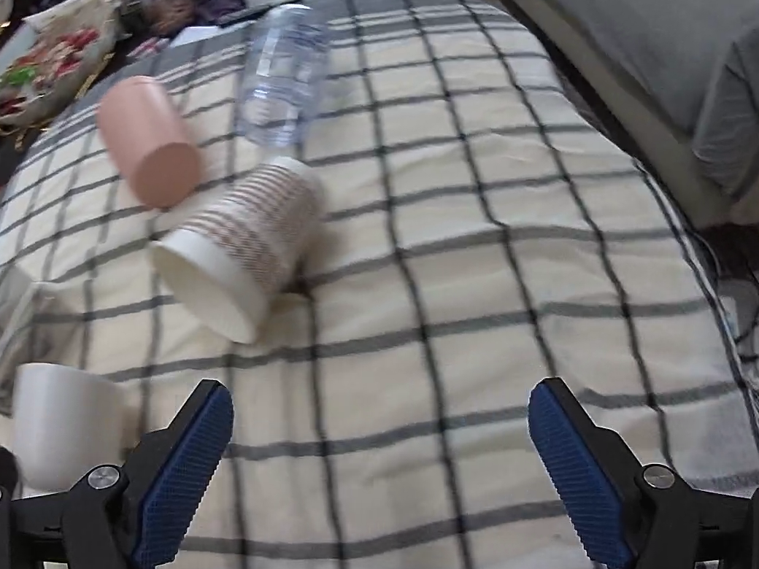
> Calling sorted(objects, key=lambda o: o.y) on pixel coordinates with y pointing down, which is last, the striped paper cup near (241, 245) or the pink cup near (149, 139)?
the striped paper cup
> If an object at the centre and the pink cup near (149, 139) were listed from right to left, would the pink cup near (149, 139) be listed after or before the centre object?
after
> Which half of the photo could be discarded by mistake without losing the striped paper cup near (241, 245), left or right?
right
